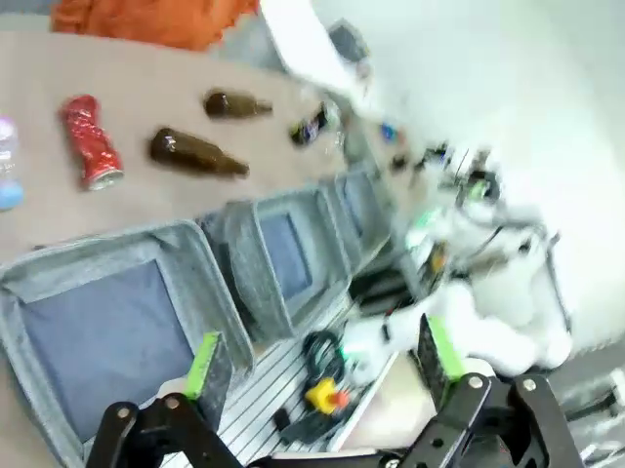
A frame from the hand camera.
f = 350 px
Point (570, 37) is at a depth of 2.22 meters.
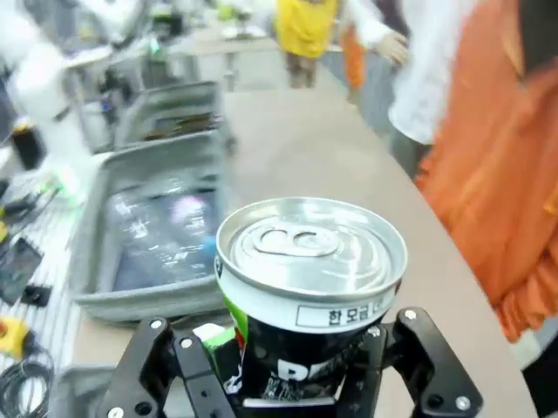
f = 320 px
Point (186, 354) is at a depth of 0.09 meters.
